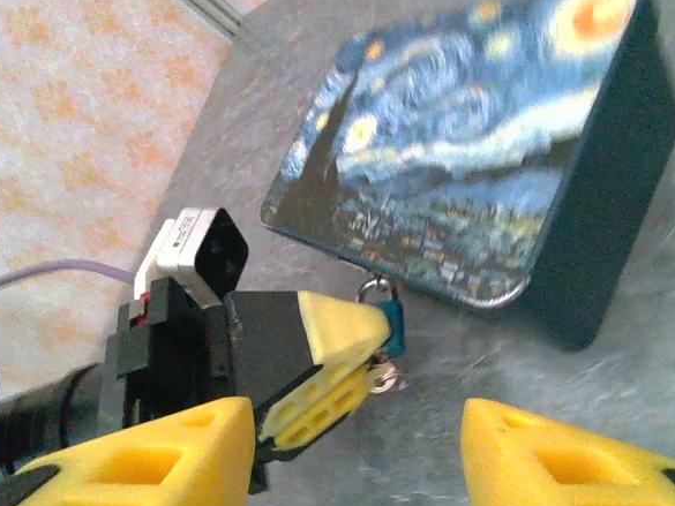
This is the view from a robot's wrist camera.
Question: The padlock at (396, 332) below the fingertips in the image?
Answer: no

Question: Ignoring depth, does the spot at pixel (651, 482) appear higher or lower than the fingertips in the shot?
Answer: lower

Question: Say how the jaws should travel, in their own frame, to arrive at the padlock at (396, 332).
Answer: right 1.7 cm, then down 4.8 cm, then forward 9.5 cm

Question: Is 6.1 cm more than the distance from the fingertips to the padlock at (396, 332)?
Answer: no

